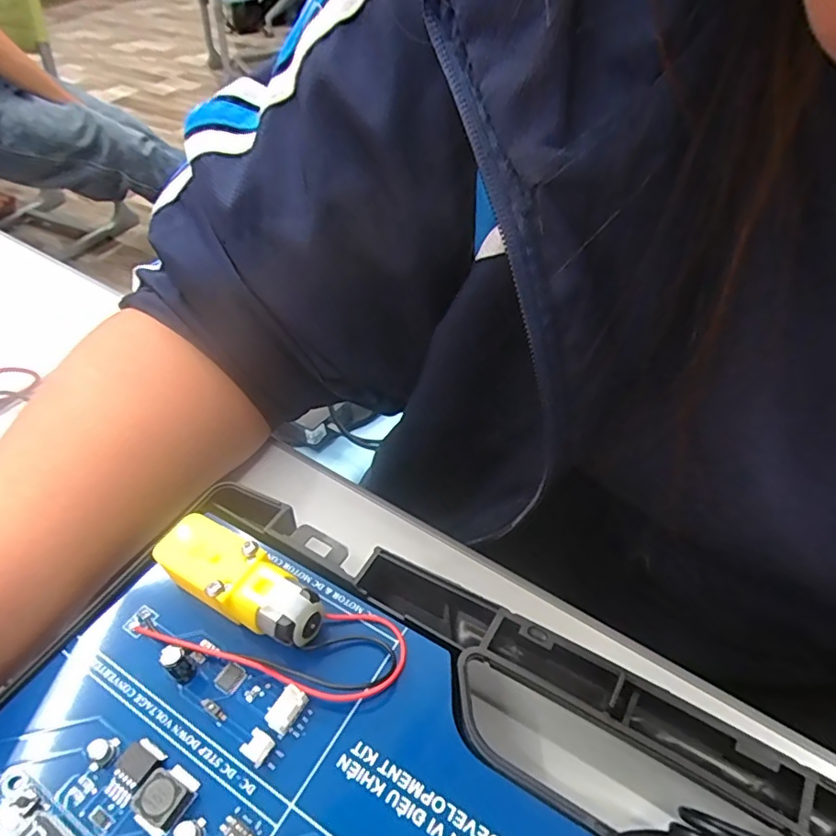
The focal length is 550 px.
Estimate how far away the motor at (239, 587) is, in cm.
19.5
